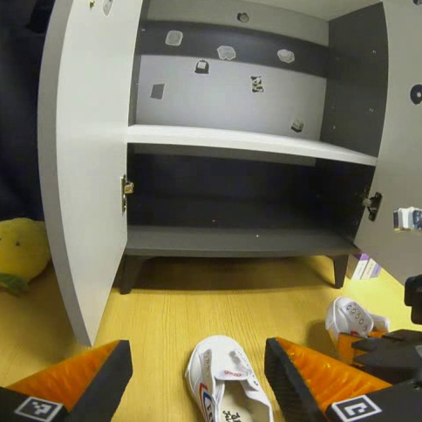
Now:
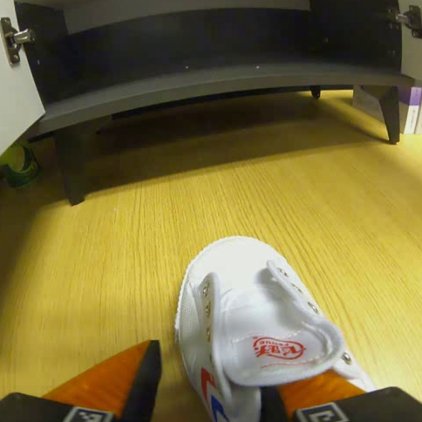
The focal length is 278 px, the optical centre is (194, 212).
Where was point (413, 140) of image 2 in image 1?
[354, 285]
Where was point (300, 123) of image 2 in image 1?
[278, 265]
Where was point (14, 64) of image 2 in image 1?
[122, 211]
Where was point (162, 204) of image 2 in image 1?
[181, 308]
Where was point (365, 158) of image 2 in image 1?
[312, 298]
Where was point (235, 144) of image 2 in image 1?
[231, 275]
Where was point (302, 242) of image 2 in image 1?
[253, 344]
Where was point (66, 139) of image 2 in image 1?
[134, 257]
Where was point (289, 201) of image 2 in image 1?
[253, 320]
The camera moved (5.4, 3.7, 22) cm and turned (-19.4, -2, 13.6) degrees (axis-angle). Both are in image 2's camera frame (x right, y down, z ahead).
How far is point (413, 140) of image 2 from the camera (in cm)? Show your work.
Match in image 1: (354, 285)
Lens distortion: too large to triangulate
Estimated depth ≈ 34.0 cm
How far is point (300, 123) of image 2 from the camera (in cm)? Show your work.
Match in image 1: (278, 265)
Lens distortion: too large to triangulate
Estimated depth ≈ 40.5 cm
